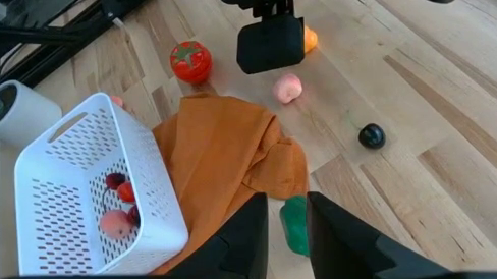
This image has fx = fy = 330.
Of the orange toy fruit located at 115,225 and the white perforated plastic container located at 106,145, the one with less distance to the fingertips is the orange toy fruit.
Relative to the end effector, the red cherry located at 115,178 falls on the left.
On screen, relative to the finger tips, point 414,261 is lower.
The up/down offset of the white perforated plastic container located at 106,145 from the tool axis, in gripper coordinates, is 9.1 cm down.
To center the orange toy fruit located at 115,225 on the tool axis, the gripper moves 17.4 cm left and 15.6 cm down.
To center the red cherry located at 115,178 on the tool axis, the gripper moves 18.8 cm left and 12.1 cm down.
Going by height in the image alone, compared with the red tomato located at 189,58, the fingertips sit lower.
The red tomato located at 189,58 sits 35.2 cm from the gripper's fingertips.
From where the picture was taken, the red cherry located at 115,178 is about 40.5 cm away.
